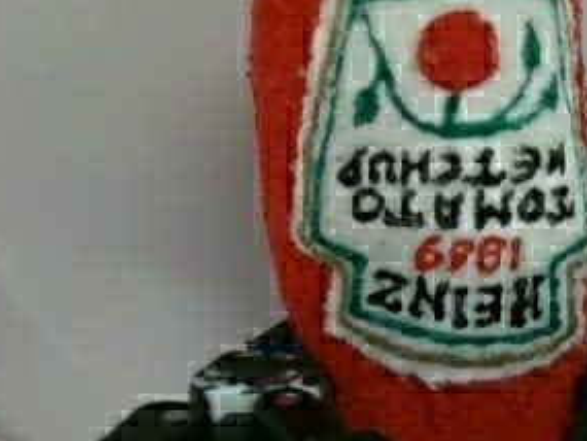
Question: What's the depth of the ketchup at x=439, y=188 in this frame?
[A] 37 mm
[B] 62 mm
[C] 21 mm
[D] 107 mm
Answer: D

Question: Work out how far the spot at pixel x=134, y=235 is from the camera's viewpoint.
[A] 199 mm
[B] 97 mm
Answer: A

Question: How far away does the pale lilac plate at x=48, y=188 sit from the point where this was shot?
[A] 388 mm
[B] 198 mm
[C] 763 mm
Answer: B

Question: how far away is the spot at pixel x=437, y=427 from the camera in this shot
[A] 213 mm
[B] 399 mm
[C] 61 mm
[D] 114 mm
Answer: D

Question: Given 90 mm, is the spot at pixel x=254, y=250 nearer the camera than that?
[A] Yes
[B] No
Answer: B

Question: Need depth of the spot at pixel x=468, y=386 from the camera.
[A] 113 mm
[B] 65 mm
Answer: A

Question: How far into the scene is the spot at pixel x=231, y=306, counting from the camera?
[A] 36 mm
[B] 199 mm
[C] 112 mm
[D] 63 mm
Answer: B

